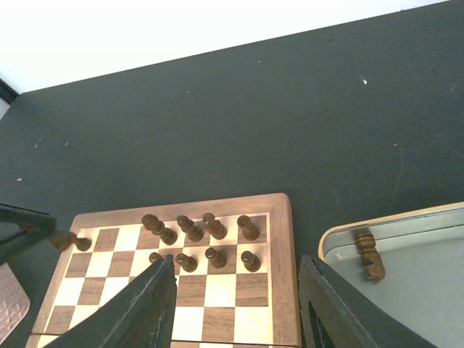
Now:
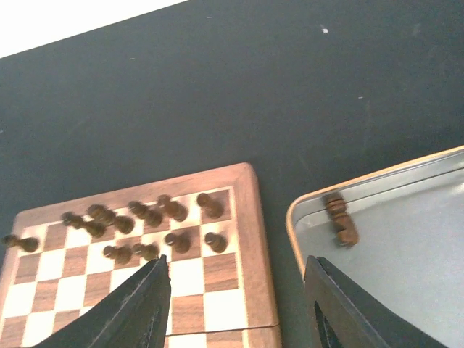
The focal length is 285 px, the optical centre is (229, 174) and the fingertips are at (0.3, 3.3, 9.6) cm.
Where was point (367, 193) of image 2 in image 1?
[396, 232]
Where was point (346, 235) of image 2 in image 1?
[373, 269]
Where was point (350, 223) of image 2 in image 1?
[378, 259]
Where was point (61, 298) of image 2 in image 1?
[105, 295]
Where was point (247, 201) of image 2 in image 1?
[281, 228]
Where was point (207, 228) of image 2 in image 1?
[243, 247]
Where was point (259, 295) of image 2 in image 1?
[286, 315]
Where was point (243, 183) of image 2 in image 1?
[279, 211]
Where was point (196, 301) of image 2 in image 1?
[227, 313]
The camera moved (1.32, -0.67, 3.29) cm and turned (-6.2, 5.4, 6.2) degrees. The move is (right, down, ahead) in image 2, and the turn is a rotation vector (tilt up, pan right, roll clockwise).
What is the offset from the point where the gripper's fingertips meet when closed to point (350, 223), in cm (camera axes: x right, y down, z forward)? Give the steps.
In image 1: (378, 259)
Lens distortion: small
Corrected for the turn = (378, 259) rotated by (6.2, -5.4, -6.2) degrees = (349, 210)
Parallax in y = 210 − 223 = -13 px
Pixels from centre = 210 − 174 = 36 px
Depth = (focal length × move down − pixels from centre × move ahead) ÷ parallax = (285 × (-0.67) − 36 × 3.29) ÷ (-13) = (-190.95 − 118.44) ÷ (-13) = -309.39 ÷ (-13) = 23.8 cm
Right of the camera ≈ 10.3 cm
Down from the camera ≈ 4.1 cm
From the fingertips = (right, down, depth) − fingertips = (10.3, 4.1, 23.8) − (0.3, 3.3, 9.6) = (10.0, 0.8, 14.2) cm
Between the fingers? no
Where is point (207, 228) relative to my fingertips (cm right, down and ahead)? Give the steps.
In image 1: (243, 247)
Lens distortion: small
Corrected for the turn = (243, 247) rotated by (6.2, -5.4, -6.2) degrees = (222, 214)
Parallax in x = 222 − 207 = 15 px
Pixels from centre = 222 − 229 = -7 px
Depth = (focal length × move right − pixels from centre × move ahead) ÷ parallax = (285 × 1.32 − (-7) × 3.29) ÷ 15 = (376.2 − (-23.03)) ÷ 15 = 399.23 ÷ 15 = 26.6 cm
Right of the camera = (x − centre x) × depth ÷ focal length = (207 − 229) × 26.6 ÷ 285 = -2.1 cm
Down from the camera = (y − centre y) × depth ÷ focal length = (228 − 174) × 26.6 ÷ 285 = 5.0 cm
From the fingertips = (right, down, depth) − fingertips = (-2.1, 5.0, 26.6) − (0.3, 3.3, 9.6) = (-2.4, 1.7, 17.0) cm
Between the fingers? no
